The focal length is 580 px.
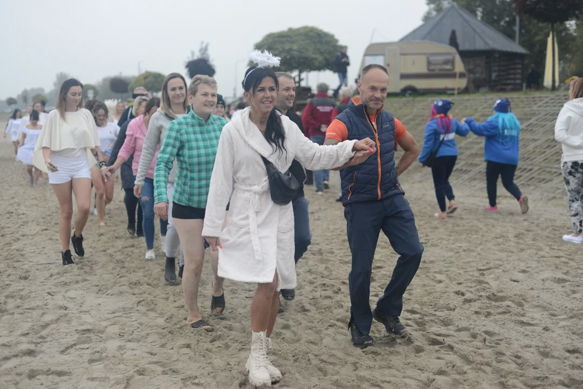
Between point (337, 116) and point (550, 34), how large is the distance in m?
22.3

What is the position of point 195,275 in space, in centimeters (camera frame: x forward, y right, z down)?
(470, -78, 66)

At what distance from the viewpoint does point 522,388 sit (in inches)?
146

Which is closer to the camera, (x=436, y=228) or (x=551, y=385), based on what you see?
(x=551, y=385)

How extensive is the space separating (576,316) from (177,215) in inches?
137

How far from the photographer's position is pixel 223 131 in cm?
371

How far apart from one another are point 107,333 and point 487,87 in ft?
108

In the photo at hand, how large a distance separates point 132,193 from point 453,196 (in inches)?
207

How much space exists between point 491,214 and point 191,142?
272 inches

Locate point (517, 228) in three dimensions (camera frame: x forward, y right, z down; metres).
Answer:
(8.77, 3.43, 0.51)

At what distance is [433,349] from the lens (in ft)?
14.3

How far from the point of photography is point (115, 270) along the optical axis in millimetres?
6727

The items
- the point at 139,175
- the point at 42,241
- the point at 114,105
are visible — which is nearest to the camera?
the point at 139,175

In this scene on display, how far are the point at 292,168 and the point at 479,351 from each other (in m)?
1.94

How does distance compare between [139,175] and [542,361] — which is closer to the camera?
[542,361]

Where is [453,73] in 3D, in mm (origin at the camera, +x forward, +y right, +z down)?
(27453, 7700, -5727)

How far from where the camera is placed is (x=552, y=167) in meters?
12.7

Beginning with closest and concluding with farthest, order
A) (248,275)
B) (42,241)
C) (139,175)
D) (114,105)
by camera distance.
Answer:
(248,275) < (139,175) < (42,241) < (114,105)

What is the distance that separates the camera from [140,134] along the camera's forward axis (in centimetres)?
703

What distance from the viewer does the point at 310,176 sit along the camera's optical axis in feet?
48.0

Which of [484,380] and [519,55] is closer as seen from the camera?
[484,380]

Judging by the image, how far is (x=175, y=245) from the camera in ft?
19.3

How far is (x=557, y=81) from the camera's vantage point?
26.5 meters
